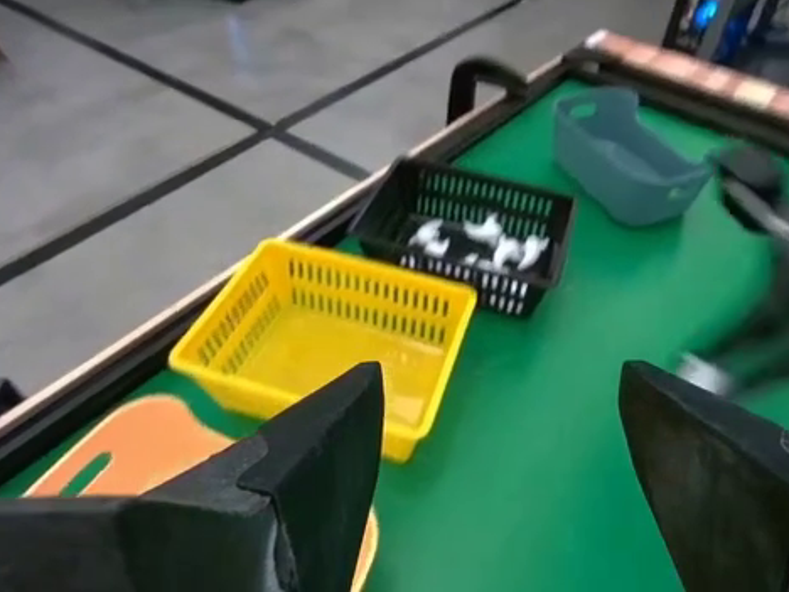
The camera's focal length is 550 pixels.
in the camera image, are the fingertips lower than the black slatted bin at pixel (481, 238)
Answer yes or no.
Yes

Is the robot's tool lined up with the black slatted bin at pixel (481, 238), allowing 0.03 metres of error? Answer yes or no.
No

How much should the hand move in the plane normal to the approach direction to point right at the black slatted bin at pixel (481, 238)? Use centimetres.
right 1.3 and down 6.0

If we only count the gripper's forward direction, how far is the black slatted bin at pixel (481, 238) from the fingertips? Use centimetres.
35.7

